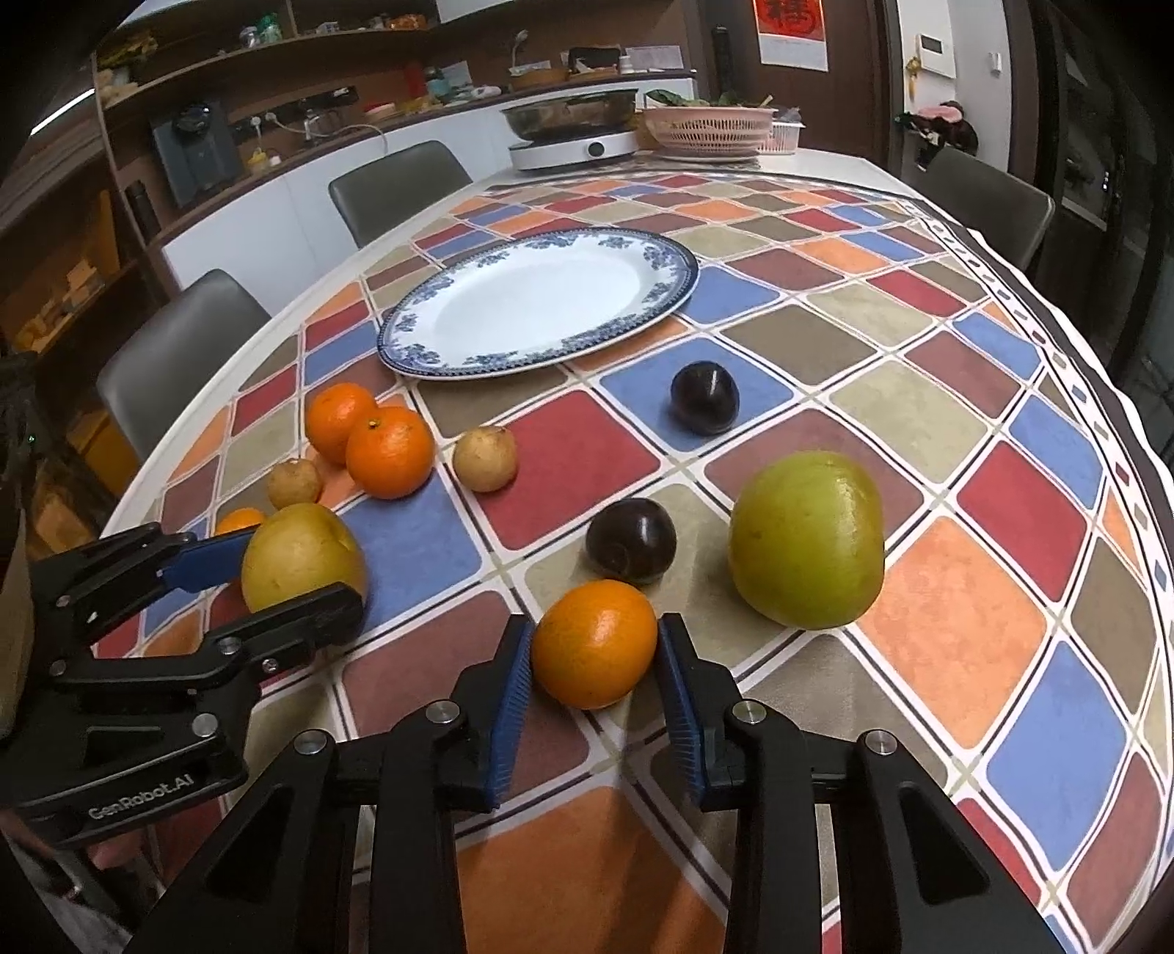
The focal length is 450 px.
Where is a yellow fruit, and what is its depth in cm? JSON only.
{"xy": [805, 525], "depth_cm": 9.9}
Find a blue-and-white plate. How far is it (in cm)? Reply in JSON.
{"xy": [552, 296], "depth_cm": 27.7}
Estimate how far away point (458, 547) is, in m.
0.163
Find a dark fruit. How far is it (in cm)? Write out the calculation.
Location: (629, 534)
Endpoints: (590, 524), (674, 554)
Size in the image = √((674 − 590)² + (554 − 524)²) = 89 px
Physical size ≈ 2.7 cm
Distance = focal length × physical size ÷ size in the image = 450 × 2.7 ÷ 89 = 13.7 cm
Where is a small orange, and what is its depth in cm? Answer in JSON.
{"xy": [593, 647], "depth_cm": 10.1}
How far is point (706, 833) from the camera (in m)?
0.092
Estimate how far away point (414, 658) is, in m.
0.137
